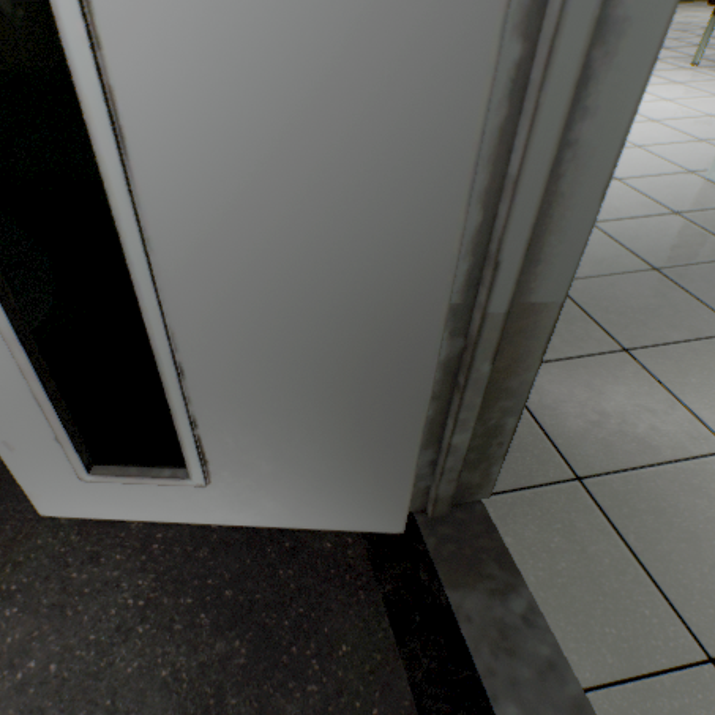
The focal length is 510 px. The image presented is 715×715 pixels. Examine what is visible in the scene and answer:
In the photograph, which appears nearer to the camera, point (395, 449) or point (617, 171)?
point (395, 449)

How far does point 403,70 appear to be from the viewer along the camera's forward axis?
659mm

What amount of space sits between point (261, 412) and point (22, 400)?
0.50m

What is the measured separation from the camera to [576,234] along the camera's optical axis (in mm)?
932

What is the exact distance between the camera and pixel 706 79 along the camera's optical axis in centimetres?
542

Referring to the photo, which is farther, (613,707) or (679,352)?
(679,352)

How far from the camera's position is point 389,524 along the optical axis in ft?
4.15

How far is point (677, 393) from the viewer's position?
5.89ft

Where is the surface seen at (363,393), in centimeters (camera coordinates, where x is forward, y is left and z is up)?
(99, -1, -8)

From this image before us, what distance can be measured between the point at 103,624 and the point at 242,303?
827 mm

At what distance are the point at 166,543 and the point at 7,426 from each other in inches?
18.6

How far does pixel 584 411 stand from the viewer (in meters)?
1.71

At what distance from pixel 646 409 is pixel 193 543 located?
4.82 ft

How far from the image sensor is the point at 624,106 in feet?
2.67

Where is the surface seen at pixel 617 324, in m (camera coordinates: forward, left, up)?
(2.11, -1.00, 0.11)

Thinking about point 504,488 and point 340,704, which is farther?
point 504,488

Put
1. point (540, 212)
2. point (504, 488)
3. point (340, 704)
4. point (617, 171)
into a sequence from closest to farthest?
point (540, 212)
point (340, 704)
point (504, 488)
point (617, 171)

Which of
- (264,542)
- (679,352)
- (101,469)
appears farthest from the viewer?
(679,352)

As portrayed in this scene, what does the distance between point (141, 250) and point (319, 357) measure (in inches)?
13.8

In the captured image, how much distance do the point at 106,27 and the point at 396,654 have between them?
1197 millimetres

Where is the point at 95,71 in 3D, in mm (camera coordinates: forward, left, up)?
(635, 328, 351)

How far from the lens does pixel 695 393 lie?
1798 millimetres

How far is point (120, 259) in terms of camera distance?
2.72 feet
